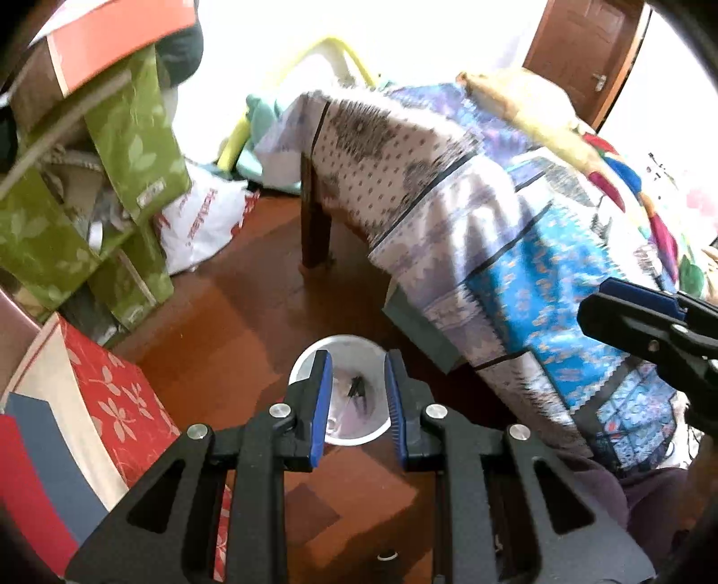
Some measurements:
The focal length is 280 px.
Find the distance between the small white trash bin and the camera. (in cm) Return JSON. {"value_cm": 48.7}
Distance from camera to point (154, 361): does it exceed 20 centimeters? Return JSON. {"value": true}
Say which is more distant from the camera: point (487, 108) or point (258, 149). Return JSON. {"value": "point (487, 108)"}
